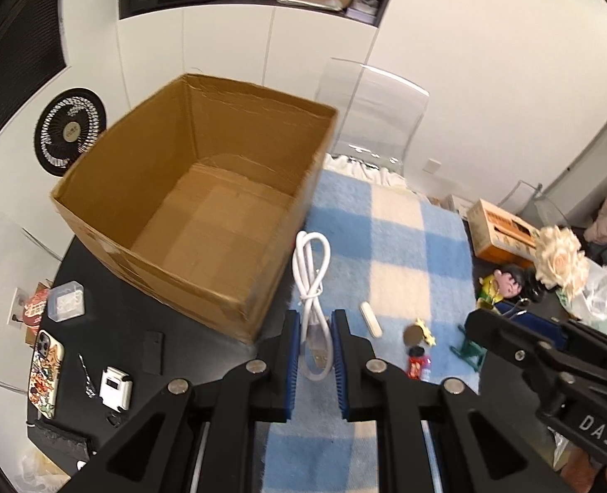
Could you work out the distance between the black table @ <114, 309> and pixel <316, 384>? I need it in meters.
0.349 m.

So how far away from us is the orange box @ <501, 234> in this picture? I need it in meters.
0.484 m.

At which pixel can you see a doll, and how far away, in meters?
<501, 282>, 0.412 m

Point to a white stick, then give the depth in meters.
<370, 318>, 0.392 m

